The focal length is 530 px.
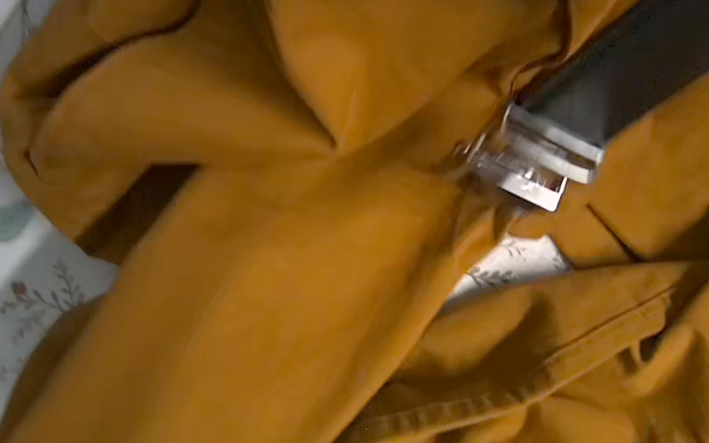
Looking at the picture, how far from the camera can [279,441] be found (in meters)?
0.199

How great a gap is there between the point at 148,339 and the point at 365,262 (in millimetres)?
83

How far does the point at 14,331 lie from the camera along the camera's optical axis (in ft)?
0.885

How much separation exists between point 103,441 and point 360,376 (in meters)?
0.092

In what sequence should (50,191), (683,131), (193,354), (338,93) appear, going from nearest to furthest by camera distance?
(338,93)
(193,354)
(50,191)
(683,131)

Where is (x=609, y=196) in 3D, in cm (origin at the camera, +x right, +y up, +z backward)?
(15.3, 1.4, -30.6)

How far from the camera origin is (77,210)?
25.0 centimetres

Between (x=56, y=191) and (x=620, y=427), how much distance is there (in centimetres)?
29.3

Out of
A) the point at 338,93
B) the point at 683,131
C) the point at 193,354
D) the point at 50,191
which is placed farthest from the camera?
the point at 683,131

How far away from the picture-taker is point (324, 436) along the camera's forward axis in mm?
202

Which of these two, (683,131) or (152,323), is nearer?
(152,323)

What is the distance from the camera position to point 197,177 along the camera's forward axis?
21.4 centimetres

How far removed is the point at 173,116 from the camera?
20.0 cm

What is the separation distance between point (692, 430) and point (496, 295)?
11.7 cm

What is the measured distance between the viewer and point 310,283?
0.204 meters

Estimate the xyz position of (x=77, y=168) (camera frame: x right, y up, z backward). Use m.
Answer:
(-0.114, 0.020, -0.234)

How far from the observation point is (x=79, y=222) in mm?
254

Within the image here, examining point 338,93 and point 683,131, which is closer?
point 338,93

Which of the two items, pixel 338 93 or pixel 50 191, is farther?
pixel 50 191

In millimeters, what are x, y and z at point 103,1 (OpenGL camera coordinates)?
(-93, 77, -214)

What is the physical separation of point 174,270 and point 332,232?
60 mm

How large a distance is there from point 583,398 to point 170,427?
208 millimetres

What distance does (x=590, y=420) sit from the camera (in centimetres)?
26.6
